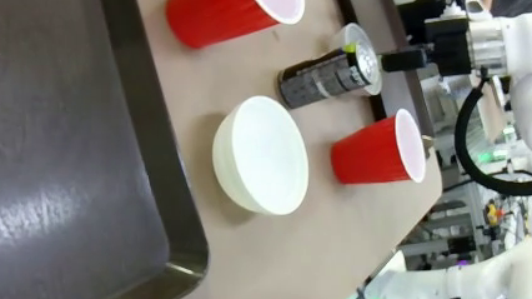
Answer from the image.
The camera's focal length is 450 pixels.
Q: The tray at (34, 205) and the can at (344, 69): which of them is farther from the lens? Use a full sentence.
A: Of the tray at (34, 205) and the can at (344, 69), the one farther from the camera is the can.
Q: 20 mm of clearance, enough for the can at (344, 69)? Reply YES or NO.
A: NO.
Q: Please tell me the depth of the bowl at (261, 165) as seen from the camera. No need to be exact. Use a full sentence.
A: The depth of the bowl at (261, 165) is 43 cm.
